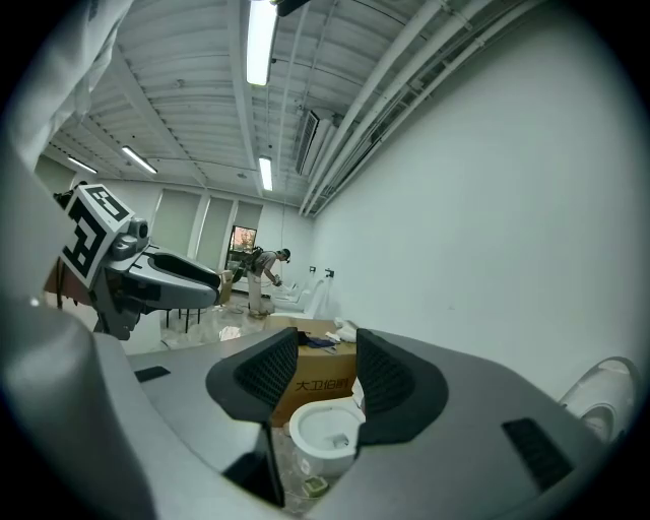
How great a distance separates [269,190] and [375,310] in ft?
11.598

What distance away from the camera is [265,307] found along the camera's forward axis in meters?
2.978

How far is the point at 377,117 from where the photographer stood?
1153 millimetres

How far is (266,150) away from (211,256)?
3.225m

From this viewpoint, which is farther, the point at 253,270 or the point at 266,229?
the point at 266,229

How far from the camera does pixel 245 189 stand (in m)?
3.691

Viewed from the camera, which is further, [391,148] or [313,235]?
[313,235]

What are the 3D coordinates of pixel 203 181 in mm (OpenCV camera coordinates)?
(-3273, -2012, 3225)

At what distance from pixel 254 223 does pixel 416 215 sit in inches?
159.11

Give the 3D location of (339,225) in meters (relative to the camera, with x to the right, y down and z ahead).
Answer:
(0.211, -0.480, 2.373)

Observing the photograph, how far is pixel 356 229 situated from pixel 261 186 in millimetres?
2755

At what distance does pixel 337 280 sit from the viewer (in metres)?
2.039

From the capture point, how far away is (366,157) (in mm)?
1637

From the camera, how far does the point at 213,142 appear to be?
6.313 feet

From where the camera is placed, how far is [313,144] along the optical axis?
174.9 centimetres

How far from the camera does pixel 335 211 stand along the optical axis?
2.703m

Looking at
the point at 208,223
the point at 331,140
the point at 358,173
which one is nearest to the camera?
the point at 331,140

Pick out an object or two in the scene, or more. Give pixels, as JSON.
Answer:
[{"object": "bowl", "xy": [327, 432]}]
